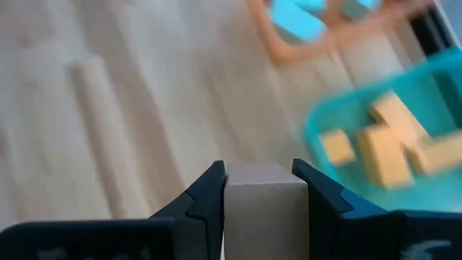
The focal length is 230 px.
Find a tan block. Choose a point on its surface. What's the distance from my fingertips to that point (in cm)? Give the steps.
Where the fingertips would meet: pixel (258, 170), depth ≈ 10.9 cm
Tan block: pixel (390, 112), depth ≈ 24.9 cm
Ahead = object depth - fingertip depth = 24.9 - 10.9 = 14.0 cm
Right of the fingertips ≈ 15.6 cm
Down from the fingertips ≈ -3.8 cm
Straight-line distance = sqrt(ahead^2 + right^2 + down^2) = sqrt(14.0^2 + 15.6^2 + (-3.8)^2) = 21.3 cm
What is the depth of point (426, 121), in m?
0.273
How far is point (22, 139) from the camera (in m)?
0.268
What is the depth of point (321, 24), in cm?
25.0
